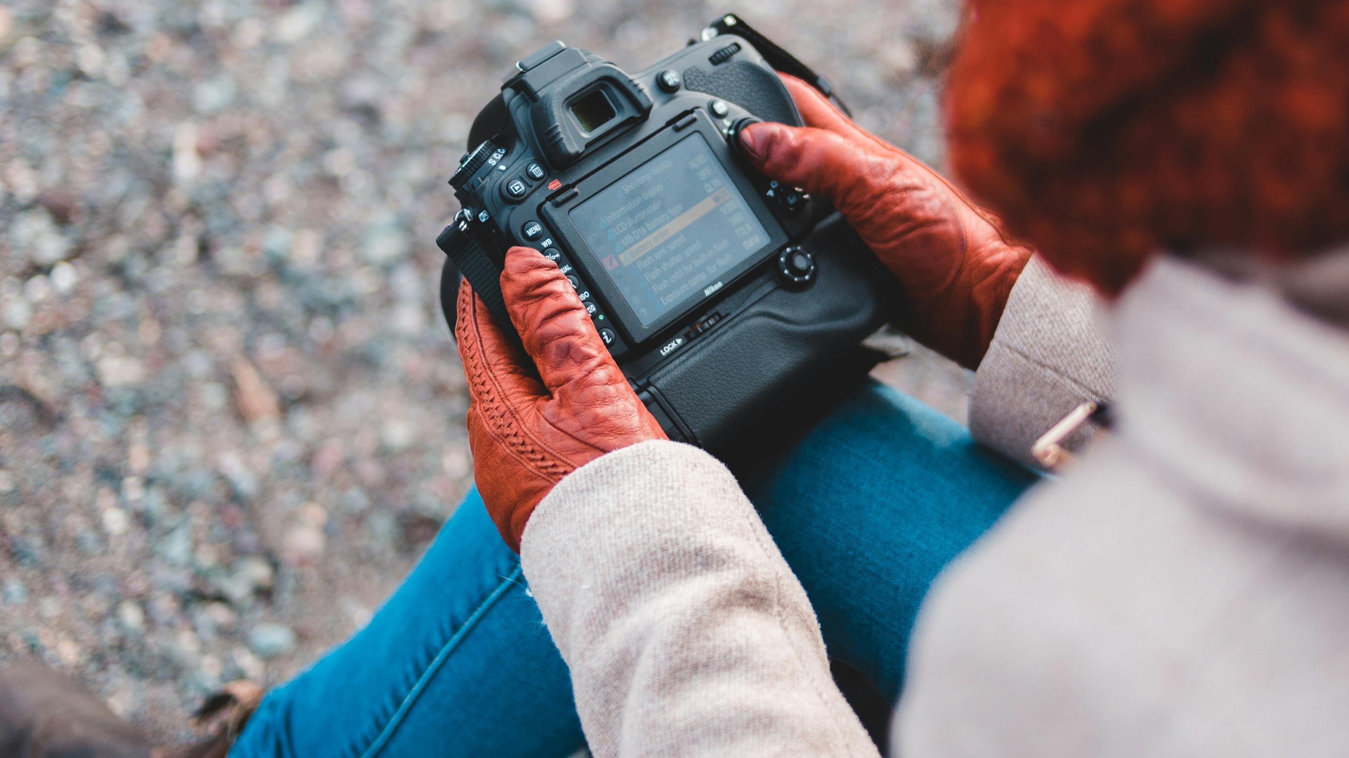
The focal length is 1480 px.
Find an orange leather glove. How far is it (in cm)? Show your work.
Location: (542, 399)
Opposite edges: (515, 550), (528, 247)
Size in pixels = sqrt((528 - 515)^2 + (550 - 247)^2) = 303 px
Actual size ≈ 10.5 cm
Depth = focal length * actual size / size in pixels = 1480 * 10.5 / 303 = 51.3 cm
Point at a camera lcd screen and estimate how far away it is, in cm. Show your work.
Location: (669, 232)
Opposite edges: (590, 265), (743, 193)
Size in pixels = sqrt((743 - 590)^2 + (265 - 193)^2) = 169 px
Actual size ≈ 6.5 cm
Depth = focal length * actual size / size in pixels = 1480 * 6.5 / 169 = 56.9 cm
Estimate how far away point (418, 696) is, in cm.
54.2
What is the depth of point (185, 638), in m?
0.736
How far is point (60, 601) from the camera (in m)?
0.736
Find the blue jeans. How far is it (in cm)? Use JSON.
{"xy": [506, 673], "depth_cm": 53.2}
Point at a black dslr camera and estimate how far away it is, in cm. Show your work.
Location: (673, 230)
Opposite edges: (506, 85), (844, 383)
Size in pixels = sqrt((844 - 506)^2 + (383 - 85)^2) = 451 px
Actual size ≈ 17.1 cm
Depth = focal length * actual size / size in pixels = 1480 * 17.1 / 451 = 56.1 cm
